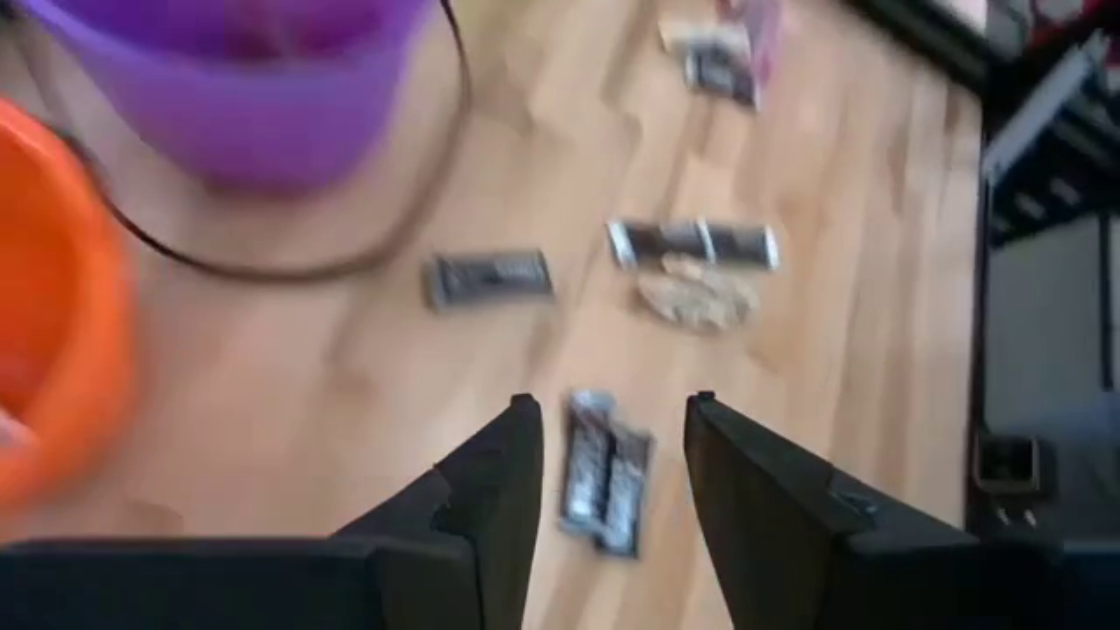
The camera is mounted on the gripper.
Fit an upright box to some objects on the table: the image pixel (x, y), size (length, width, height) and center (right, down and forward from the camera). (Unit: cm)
- beige wrapped candy: [693, 294], [9.1, 4.5, 1.6], [9.8, -1.2, 40.9] cm

